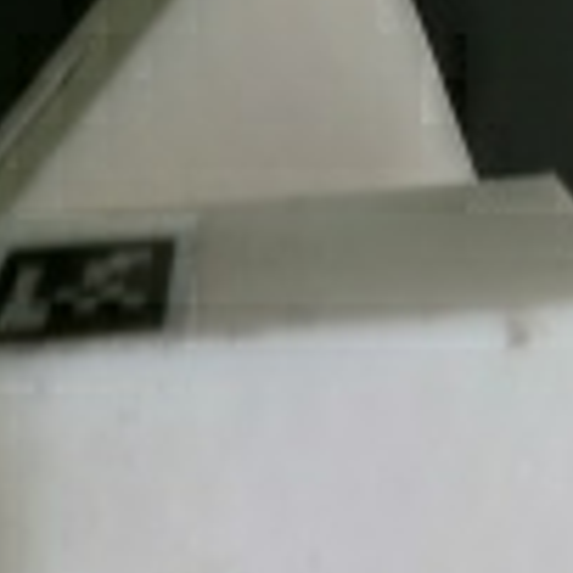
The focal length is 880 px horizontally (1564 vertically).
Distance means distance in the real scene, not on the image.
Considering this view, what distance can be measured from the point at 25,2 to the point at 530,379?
7.58 inches

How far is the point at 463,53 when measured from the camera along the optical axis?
27.0 cm

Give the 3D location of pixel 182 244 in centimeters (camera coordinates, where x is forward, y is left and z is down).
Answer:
(10.8, 1.3, -0.3)

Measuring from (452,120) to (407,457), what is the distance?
5.0 centimetres

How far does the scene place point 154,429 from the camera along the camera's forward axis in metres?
0.088

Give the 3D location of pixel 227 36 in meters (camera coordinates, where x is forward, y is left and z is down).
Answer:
(0.125, 0.008, -0.020)

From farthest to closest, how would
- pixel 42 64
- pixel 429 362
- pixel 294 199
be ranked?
pixel 42 64 → pixel 294 199 → pixel 429 362

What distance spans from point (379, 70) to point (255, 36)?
0.018m

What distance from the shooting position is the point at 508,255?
3.87 inches

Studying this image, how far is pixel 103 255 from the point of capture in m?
0.106

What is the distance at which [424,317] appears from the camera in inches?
3.48

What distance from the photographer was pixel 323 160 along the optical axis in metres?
0.129

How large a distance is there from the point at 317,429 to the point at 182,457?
0.013m

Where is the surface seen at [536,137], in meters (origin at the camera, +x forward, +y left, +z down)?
(0.278, -0.079, -0.027)

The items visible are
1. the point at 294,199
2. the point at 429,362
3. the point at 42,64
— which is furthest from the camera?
the point at 42,64

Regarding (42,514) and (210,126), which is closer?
(42,514)

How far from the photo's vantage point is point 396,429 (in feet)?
0.292

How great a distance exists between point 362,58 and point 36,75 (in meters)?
0.148

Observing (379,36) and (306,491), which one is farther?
(379,36)

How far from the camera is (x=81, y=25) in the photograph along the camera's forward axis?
0.247m

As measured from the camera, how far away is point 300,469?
89 millimetres

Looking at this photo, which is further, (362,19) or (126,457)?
(362,19)
